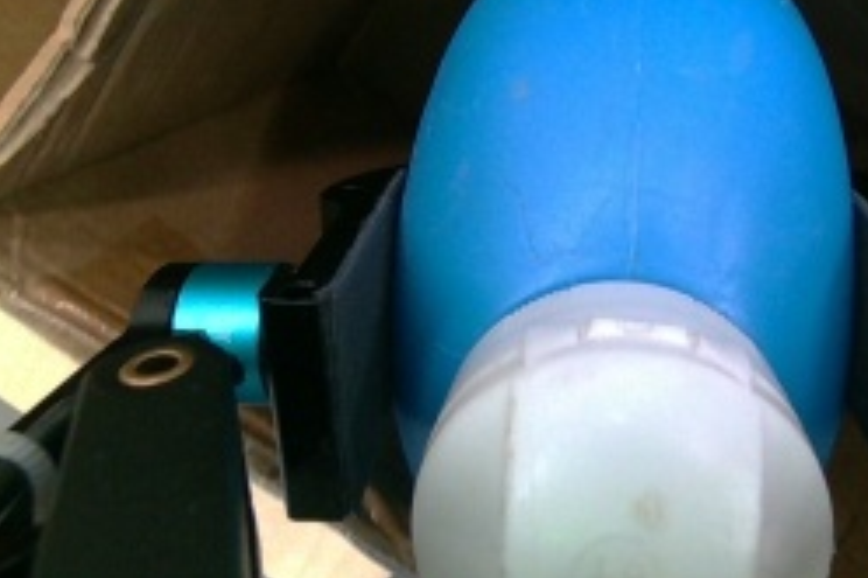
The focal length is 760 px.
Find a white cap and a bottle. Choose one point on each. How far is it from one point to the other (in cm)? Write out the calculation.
White cap: pixel (621, 502), depth ≈ 5.9 cm
Bottle: pixel (621, 274), depth ≈ 7.9 cm
Gap across the image ≈ 1.6 cm
Depth gap = 7.9 − 5.9 = 2.0 cm
Distance = √(gap across the image² + depth gap²) = √(1.6² + 2.0²) = 2.6 cm
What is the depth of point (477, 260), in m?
0.084
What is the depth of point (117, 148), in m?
0.119
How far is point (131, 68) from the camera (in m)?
0.102
